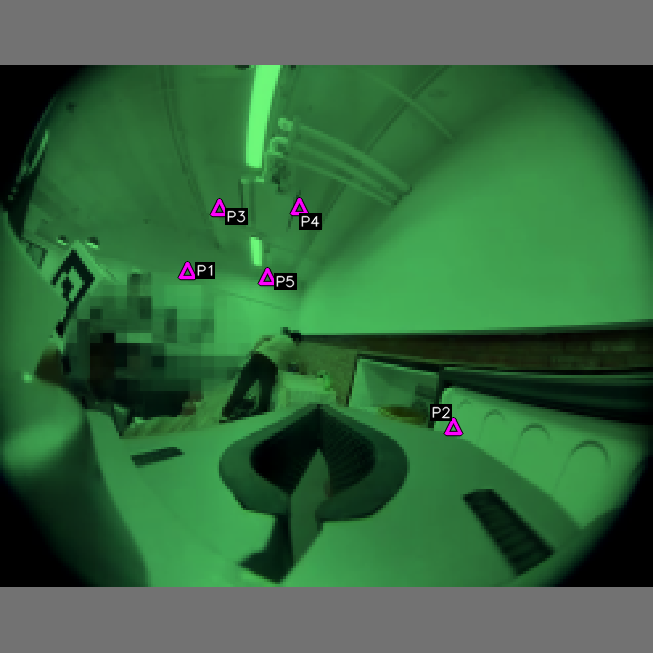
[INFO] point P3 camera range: 2.22 m.
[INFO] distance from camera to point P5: 4.37 m.
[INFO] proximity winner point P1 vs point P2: Point P2.
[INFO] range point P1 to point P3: 2.46 m.
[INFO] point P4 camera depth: 2.02 m.
